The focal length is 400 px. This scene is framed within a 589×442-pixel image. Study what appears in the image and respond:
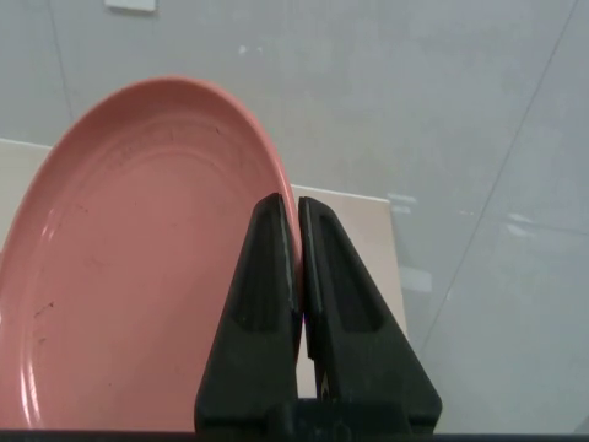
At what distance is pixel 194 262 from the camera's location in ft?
0.537

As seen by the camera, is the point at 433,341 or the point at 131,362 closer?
the point at 131,362

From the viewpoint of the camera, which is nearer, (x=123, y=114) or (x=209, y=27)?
(x=123, y=114)

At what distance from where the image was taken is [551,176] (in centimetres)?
72.7

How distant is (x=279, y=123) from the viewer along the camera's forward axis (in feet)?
2.376

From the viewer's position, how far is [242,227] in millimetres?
152

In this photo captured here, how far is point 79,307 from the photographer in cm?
18.8

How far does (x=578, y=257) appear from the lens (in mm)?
810

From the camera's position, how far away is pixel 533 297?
87.7 cm

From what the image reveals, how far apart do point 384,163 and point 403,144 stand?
47 mm

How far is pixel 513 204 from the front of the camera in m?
0.764

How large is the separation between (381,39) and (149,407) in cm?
62.5

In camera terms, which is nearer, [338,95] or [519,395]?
[338,95]

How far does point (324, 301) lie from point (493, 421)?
1.266 m

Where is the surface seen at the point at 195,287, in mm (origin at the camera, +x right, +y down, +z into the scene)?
(-40, 27, 160)

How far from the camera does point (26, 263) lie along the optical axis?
0.198 meters

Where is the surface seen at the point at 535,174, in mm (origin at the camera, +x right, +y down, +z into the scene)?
(414, -80, 728)

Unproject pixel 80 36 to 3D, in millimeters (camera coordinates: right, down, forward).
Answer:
(-376, -324, 673)

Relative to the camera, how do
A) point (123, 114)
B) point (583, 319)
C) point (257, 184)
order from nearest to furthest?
1. point (257, 184)
2. point (123, 114)
3. point (583, 319)

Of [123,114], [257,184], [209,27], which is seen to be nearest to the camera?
[257,184]

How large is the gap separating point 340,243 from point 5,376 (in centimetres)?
17.5

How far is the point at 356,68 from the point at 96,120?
0.548 m

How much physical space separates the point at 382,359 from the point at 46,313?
18.2 cm
